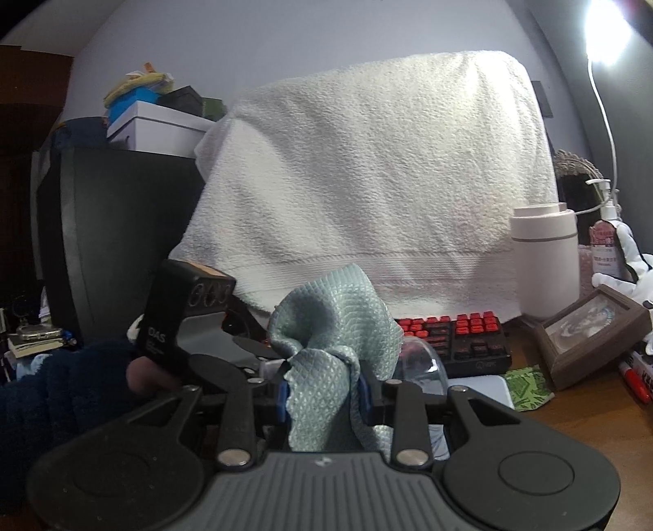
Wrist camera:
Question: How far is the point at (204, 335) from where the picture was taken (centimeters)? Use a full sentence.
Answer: From the viewpoint of this photo, the point at (204, 335) is 22.1 centimeters away.

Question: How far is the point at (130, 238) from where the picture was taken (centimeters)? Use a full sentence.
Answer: From the viewpoint of this photo, the point at (130, 238) is 42.6 centimeters away.

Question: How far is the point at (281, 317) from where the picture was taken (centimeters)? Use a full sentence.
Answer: From the viewpoint of this photo, the point at (281, 317) is 14.5 centimeters away.

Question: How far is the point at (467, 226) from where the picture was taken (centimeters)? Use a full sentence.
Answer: From the viewpoint of this photo, the point at (467, 226) is 38.4 centimeters away.

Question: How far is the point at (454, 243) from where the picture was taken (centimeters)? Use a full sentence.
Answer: From the viewpoint of this photo, the point at (454, 243) is 39.8 centimeters away.

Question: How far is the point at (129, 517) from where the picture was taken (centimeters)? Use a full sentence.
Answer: From the viewpoint of this photo, the point at (129, 517) is 3.4 centimeters away.

